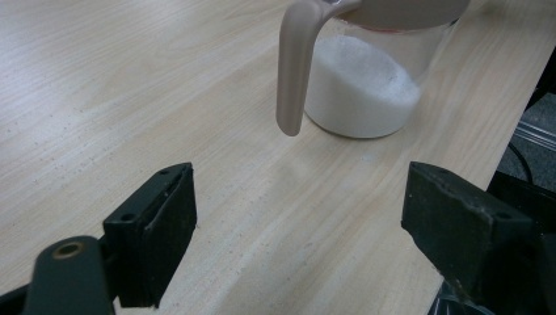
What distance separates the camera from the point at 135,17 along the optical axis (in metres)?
0.287

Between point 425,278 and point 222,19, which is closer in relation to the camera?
point 425,278

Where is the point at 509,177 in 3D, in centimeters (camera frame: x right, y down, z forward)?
(29.1, 2.5, 35.5)

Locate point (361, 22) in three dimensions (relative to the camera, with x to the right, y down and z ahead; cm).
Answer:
(3.6, -5.9, 12.4)

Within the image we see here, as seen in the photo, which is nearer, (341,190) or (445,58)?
(341,190)

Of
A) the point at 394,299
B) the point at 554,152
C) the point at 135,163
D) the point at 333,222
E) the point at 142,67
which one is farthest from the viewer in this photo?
the point at 554,152

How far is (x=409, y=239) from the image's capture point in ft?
0.483

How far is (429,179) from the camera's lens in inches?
3.14

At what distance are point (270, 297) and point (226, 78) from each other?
0.165m

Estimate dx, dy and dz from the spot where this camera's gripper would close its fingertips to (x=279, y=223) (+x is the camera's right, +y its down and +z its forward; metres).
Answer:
(-0.009, 0.028, 0.039)

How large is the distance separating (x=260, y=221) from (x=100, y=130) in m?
0.130

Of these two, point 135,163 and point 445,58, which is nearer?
point 135,163

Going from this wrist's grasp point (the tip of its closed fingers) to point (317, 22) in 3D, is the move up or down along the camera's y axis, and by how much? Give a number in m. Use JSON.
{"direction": "up", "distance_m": 0.061}

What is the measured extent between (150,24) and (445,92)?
0.900 feet

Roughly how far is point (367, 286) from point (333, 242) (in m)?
0.026

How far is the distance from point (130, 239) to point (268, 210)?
0.317 ft

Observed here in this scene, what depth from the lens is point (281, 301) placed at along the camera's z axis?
129 mm

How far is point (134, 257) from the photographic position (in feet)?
0.218

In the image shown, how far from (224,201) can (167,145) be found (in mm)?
59

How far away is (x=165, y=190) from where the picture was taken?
80mm

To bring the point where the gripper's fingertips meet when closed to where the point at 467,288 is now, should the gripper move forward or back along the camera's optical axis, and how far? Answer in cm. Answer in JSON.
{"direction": "back", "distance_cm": 4.8}

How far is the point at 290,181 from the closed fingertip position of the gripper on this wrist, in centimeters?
5.5

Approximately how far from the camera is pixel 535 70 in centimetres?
23.5

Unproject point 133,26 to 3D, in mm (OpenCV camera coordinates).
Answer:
(-142, -128, 276)

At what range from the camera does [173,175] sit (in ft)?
0.288

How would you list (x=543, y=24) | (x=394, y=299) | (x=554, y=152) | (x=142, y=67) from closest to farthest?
1. (x=394, y=299)
2. (x=142, y=67)
3. (x=543, y=24)
4. (x=554, y=152)

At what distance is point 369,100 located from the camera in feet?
0.534
